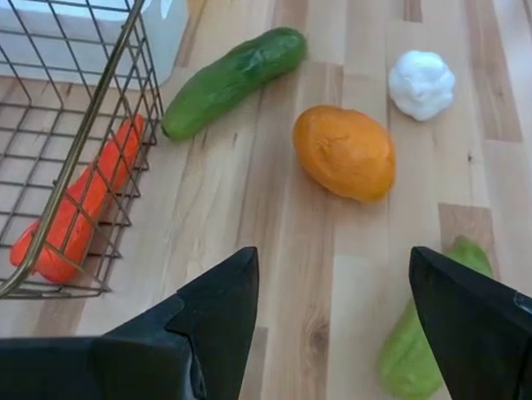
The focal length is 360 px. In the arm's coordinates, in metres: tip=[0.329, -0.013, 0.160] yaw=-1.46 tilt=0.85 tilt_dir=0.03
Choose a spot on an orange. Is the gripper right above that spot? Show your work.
Orange: at (344, 146)
Going straight down, the gripper lands at: (296, 340)
Offset right in the picture ≈ 0.029 m
Offset up in the picture ≈ 0.122 m
Picture right, in the arm's axes = (cos(yaw), sin(yaw)) = (cos(-1.46), sin(-1.46)) = (0.111, -0.994)
Picture up, in the arm's axes = (-sin(yaw), cos(yaw)) = (0.994, 0.111)
Move = offset right × picture right + offset up × picture up = 0.029 × (0.111, -0.994) + 0.122 × (0.994, 0.111) = (0.124, -0.015) m
New position = tip + move = (0.329, -0.013) + (0.124, -0.015) = (0.453, -0.028) m
Distance to move = √(0.124² + (-0.015)²) = 0.125 m
Lined up (within 0.02 m)? 0.125 ≥ 0.02, so no
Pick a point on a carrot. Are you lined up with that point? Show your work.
Carrot: at (54, 273)
Going straight down, the gripper lands at: (296, 340)
Offset right in the picture ≈ -0.164 m
Offset up in the picture ≈ 0.037 m
Picture right, in the arm's axes = (cos(yaw), sin(yaw)) = (cos(-1.46), sin(-1.46)) = (0.111, -0.994)
Picture up, in the arm's axes = (-sin(yaw), cos(yaw)) = (0.994, 0.111)
Move = offset right × picture right + offset up × picture up = -0.164 × (0.111, -0.994) + 0.037 × (0.994, 0.111) = (0.019, 0.167) m
New position = tip + move = (0.329, -0.013) + (0.019, 0.167) = (0.348, 0.154) m
Distance to move = √(0.019² + 0.167²) = 0.168 m
Lined up (within 0.02 m)? 0.168 ≥ 0.02, so no
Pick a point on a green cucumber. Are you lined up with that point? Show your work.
Green cucumber: at (269, 55)
Going straight down, the gripper lands at: (296, 340)
Offset right in the picture ≈ -0.028 m
Offset up in the picture ≈ 0.235 m
Picture right, in the arm's axes = (cos(yaw), sin(yaw)) = (cos(-1.46), sin(-1.46)) = (0.111, -0.994)
Picture up, in the arm's axes = (-sin(yaw), cos(yaw)) = (0.994, 0.111)
Move = offset right × picture right + offset up × picture up = -0.028 × (0.111, -0.994) + 0.235 × (0.994, 0.111) = (0.230, 0.054) m
New position = tip + move = (0.329, -0.013) + (0.230, 0.054) = (0.559, 0.041) m
Distance to move = √(0.230² + 0.054²) = 0.236 m
Lined up (within 0.02 m)? 0.236 ≥ 0.02, so no
